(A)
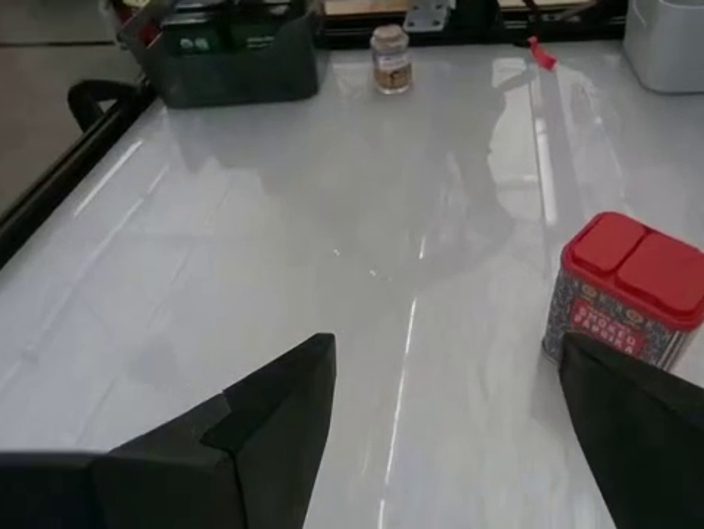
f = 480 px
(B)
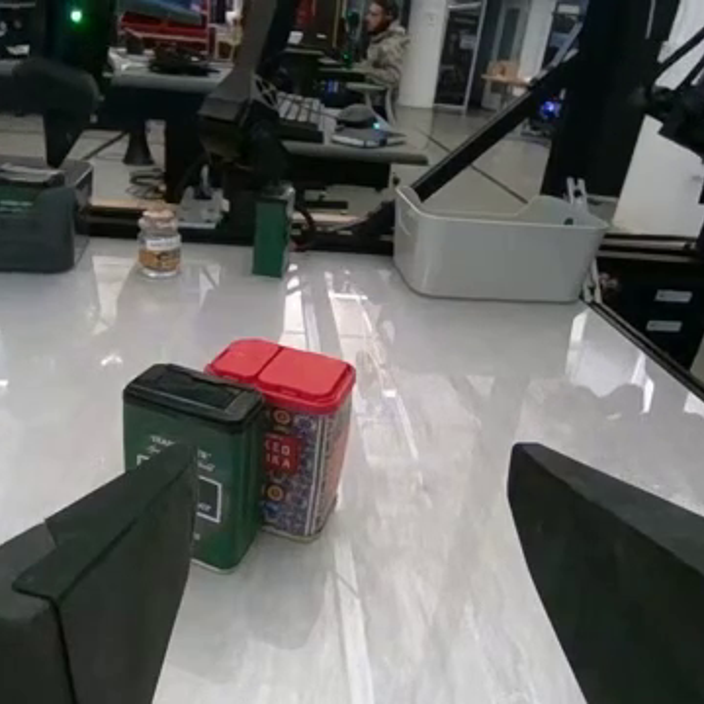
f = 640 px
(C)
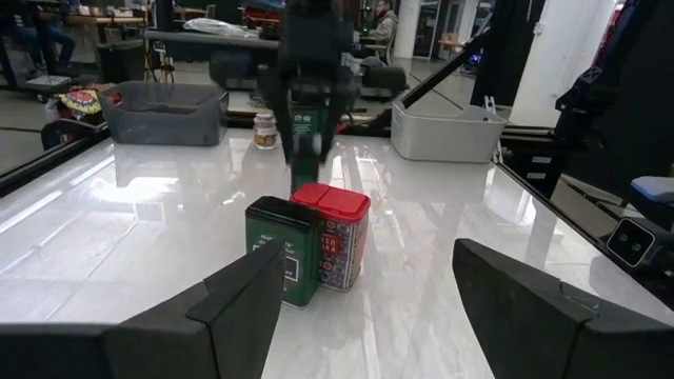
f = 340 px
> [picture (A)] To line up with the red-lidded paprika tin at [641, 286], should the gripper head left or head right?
right
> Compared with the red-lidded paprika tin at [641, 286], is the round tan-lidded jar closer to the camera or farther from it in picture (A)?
farther
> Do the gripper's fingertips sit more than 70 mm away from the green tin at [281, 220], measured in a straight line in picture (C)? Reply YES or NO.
YES.
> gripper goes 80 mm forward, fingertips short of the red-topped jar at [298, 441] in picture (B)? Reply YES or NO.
YES.
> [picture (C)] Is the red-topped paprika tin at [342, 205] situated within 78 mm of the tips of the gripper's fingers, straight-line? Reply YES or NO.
NO.
